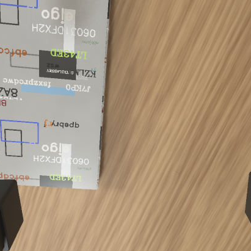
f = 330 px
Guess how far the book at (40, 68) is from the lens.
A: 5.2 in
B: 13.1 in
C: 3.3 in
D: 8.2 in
D

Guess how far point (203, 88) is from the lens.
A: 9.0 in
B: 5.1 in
A

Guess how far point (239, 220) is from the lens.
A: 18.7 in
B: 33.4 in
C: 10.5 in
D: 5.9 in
C

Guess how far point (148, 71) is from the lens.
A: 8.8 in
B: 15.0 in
A

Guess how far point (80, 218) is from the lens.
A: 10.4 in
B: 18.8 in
A

